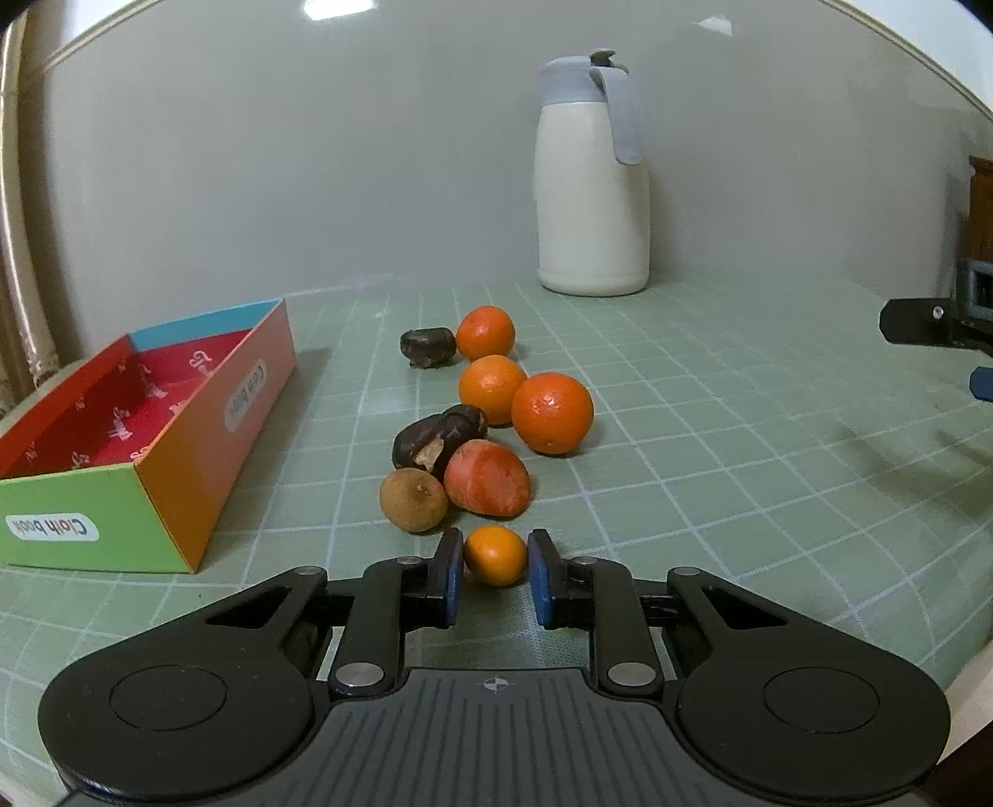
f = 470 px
The small orange fruit at (550, 407) and the dark brown wrinkled fruit at (426, 346) sit about 13 centimetres from each other.
Side to side, the width of the dark brown wrinkled fruit at (426, 346) is about 3 centimetres.
The span of the small orange fruit at (550, 407) from edge to edge is 4 centimetres.
In this photo, of the box and the dark brown wrinkled fruit at (426, 346), the one closer to the camera is the box.
The span of the dark brown wrinkled fruit at (426, 346) along its longest direction is 4 centimetres.
